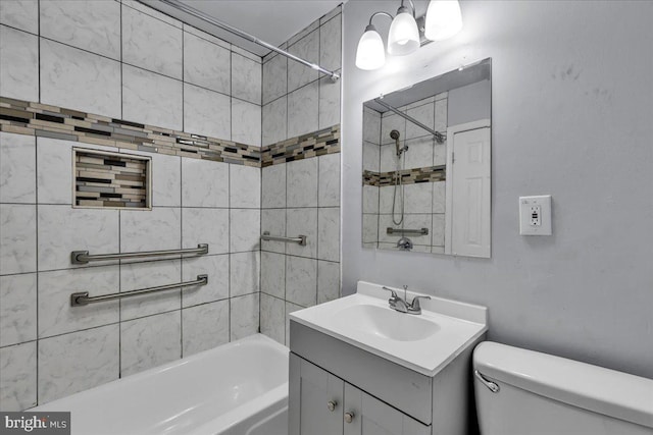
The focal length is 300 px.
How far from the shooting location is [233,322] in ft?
6.63

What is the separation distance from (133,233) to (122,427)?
0.97 meters

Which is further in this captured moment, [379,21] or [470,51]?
[379,21]

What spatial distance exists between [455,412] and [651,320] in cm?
57

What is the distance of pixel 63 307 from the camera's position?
4.60 feet

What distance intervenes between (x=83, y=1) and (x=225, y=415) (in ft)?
6.64

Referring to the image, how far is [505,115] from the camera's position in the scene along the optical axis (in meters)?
1.03

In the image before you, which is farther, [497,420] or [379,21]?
[379,21]

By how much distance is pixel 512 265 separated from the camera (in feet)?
3.31

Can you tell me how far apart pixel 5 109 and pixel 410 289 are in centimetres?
189

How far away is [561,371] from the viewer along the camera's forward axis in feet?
2.61

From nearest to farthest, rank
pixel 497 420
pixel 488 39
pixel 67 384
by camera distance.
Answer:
1. pixel 497 420
2. pixel 488 39
3. pixel 67 384

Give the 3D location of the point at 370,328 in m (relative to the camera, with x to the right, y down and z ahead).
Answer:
(0.19, 0.48, 1.28)

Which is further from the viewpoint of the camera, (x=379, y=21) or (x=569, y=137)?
(x=379, y=21)

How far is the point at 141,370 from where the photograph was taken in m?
1.64

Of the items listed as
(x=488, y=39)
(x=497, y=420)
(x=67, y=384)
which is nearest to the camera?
(x=497, y=420)

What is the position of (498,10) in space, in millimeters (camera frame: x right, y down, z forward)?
(601, -724, 1039)

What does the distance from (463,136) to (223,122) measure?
1.49 m

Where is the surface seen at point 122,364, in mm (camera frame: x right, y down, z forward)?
(-1078, 778, 1573)

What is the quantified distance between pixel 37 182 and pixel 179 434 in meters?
1.41

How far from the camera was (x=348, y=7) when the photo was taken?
1.56 metres

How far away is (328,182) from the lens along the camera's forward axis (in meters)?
1.66

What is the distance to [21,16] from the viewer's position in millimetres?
1293
